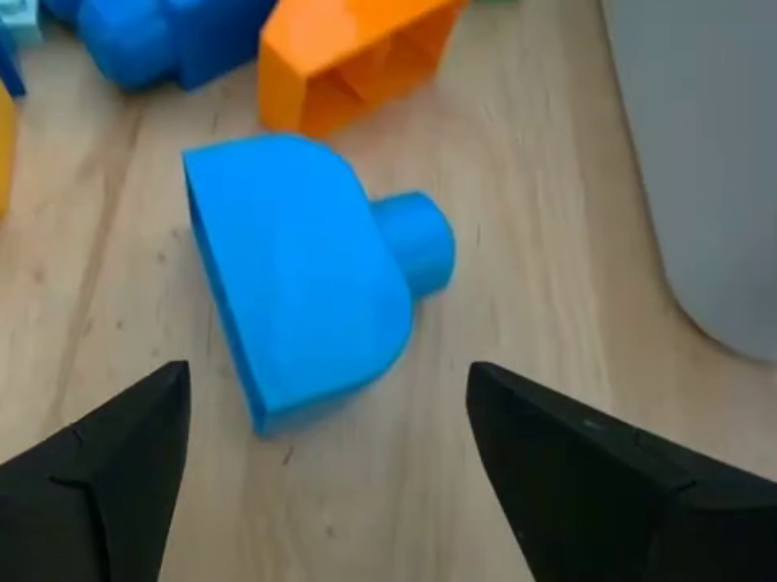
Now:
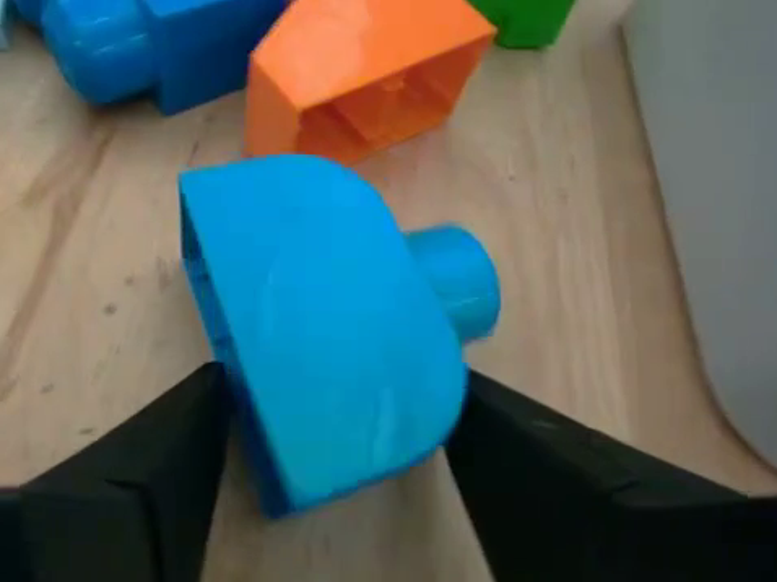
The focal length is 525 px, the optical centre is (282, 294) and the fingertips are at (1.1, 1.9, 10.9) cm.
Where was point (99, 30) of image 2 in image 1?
[126, 25]
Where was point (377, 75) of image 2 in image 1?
[368, 41]
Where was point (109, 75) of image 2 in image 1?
[136, 63]
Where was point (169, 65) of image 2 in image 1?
[188, 48]
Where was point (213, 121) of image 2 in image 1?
[229, 93]
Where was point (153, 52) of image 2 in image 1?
[172, 39]
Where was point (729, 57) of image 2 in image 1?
out of view
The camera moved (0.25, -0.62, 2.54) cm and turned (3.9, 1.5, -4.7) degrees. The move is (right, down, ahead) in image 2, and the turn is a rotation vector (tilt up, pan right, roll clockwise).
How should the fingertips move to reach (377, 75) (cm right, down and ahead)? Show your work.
In image 1: (368, 41)
Lens distortion: small
With the camera's turn undone = (368, 41) rotated by (-3.9, -1.5, 4.7) degrees = (370, 92)
Disparity in y = 92 - 75 = 17 px
Pixels from centre = 92 - 294 = -202 px
Depth = (focal length * move down - pixels from centre * move ahead) / disparity = (525 * (-0.62) - (-202) * 2.54) / 17 = (-325.5 - (-513.08)) / 17 = 187.58 / 17 = 11.0 cm
Right of the camera = (x - centre x) * depth / focal length = (377 - 282) * 11.0 / 525 = 2.0 cm
Down from the camera = (y - centre y) * depth / focal length = (75 - 294) * 11.0 / 525 = -4.6 cm
Offset = (right, down, depth) - fingertips = (2.0, -4.6, 11.0) - (1.1, 1.9, 10.9) = (0.9, -6.5, 0.1) cm
If I closed now, would that point be between the fingertips? no
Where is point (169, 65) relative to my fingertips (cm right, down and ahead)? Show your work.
In image 1: (188, 48)
Lens distortion: small
With the camera's turn undone = (188, 48) rotated by (-3.9, -1.5, 4.7) degrees = (195, 82)
Disparity in x = 195 - 169 = 26 px
Pixels from centre = 195 - 282 = -87 px
Depth = (focal length * move right - pixels from centre * move ahead) / disparity = (525 * 0.25 - (-87) * 2.54) / 26 = (131.25 - (-220.98)) / 26 = 352.23 / 26 = 13.5 cm
Right of the camera = (x - centre x) * depth / focal length = (169 - 282) * 13.5 / 525 = -2.9 cm
Down from the camera = (y - centre y) * depth / focal length = (65 - 294) * 13.5 / 525 = -5.9 cm
Offset = (right, down, depth) - fingertips = (-2.9, -5.9, 13.5) - (1.1, 1.9, 10.9) = (-4.0, -7.8, 2.6) cm
If I closed now, would that point be between the fingertips? no
